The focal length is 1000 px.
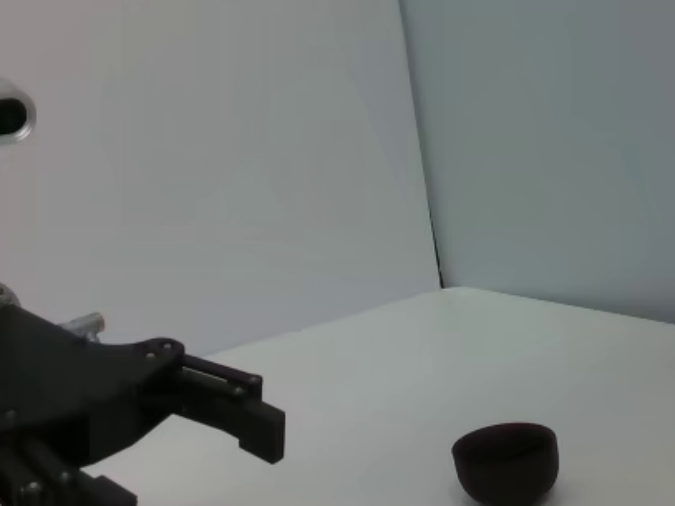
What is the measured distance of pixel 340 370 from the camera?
77.0 cm

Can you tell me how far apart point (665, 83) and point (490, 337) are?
9.27 inches

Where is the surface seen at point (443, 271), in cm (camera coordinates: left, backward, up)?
(-10.6, -100.4, -1.9)

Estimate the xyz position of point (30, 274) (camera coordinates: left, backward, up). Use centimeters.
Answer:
(23.9, -81.8, -1.6)

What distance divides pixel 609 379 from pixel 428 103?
40.0 centimetres

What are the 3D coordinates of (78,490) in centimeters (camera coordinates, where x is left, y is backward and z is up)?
(8.9, -36.3, -8.1)

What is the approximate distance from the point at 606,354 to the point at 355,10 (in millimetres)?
420

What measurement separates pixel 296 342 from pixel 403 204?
185mm

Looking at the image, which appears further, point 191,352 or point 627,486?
point 191,352

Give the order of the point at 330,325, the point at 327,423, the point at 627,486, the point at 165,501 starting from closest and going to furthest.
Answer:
the point at 627,486, the point at 165,501, the point at 327,423, the point at 330,325

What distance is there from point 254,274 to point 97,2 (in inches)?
10.42

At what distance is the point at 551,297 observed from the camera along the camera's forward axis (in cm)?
87.0

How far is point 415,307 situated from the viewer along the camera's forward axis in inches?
36.74

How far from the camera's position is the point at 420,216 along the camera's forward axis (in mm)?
987

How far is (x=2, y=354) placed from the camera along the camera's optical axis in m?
0.416

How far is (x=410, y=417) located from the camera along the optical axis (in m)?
0.641

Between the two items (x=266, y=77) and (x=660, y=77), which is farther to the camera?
(x=266, y=77)

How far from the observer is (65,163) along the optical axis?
0.822 meters

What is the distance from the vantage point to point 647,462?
512 mm

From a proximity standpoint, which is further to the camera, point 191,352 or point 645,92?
point 191,352

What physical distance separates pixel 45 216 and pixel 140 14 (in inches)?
7.18

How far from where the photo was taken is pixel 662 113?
2.363ft

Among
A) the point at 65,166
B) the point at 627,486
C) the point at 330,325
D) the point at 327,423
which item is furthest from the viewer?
the point at 330,325
